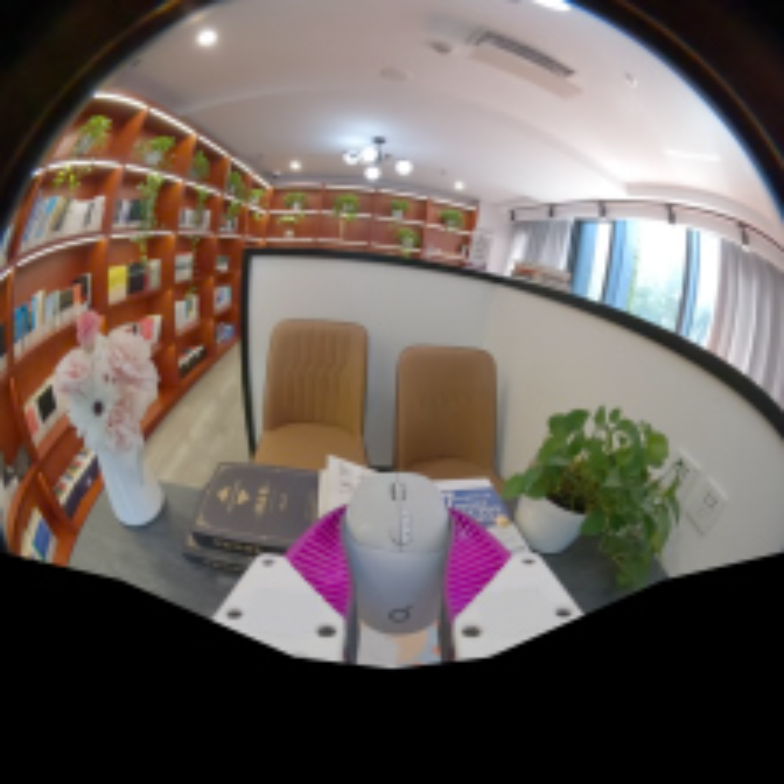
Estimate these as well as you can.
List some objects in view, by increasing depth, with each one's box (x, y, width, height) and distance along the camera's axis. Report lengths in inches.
1. green potted plant: [504, 406, 175, 182]; 12.8 in
2. thick black book: [182, 536, 74, 38]; 13.5 in
3. thick black book: [192, 462, 126, 94]; 15.9 in
4. white flower vase: [514, 497, 70, 56]; 17.0 in
5. brown leather chair: [396, 346, 108, 144]; 42.5 in
6. brown leather chair: [256, 318, 112, 151]; 48.2 in
7. ceiling light fixture: [343, 136, 70, 46]; 73.3 in
8. gray curtain: [508, 220, 66, 50]; 140.2 in
9. green potted plant: [284, 192, 24, 18]; 145.3 in
10. green potted plant: [388, 200, 22, 20]; 153.7 in
11. green potted plant: [441, 206, 25, 25]; 157.1 in
12. green potted plant: [396, 228, 24, 28]; 162.4 in

